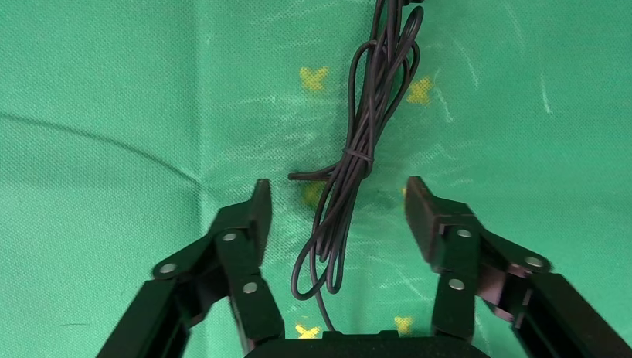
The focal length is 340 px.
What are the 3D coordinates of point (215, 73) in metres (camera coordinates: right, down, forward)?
(-0.049, -0.051, 0.163)

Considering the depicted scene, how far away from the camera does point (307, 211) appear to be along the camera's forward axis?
0.182m

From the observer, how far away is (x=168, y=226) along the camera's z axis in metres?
0.177

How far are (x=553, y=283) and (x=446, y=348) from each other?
4.5 centimetres

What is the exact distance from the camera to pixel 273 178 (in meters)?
0.177

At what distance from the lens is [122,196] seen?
0.172 meters

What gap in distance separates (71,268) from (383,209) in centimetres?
17.0

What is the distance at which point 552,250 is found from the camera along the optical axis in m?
0.199

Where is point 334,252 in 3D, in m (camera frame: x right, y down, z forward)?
(0.010, 0.039, 0.177)

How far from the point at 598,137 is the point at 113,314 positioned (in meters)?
0.287

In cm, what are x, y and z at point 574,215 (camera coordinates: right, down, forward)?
(15.2, 2.1, 19.5)

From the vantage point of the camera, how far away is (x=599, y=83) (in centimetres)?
17.8

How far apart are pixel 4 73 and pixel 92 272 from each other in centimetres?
10.4

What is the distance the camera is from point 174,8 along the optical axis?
155mm

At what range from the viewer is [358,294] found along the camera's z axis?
0.196 meters

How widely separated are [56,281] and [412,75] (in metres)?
0.214

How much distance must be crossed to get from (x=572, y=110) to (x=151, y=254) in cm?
24.0

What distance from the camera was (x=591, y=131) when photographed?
18.4 centimetres
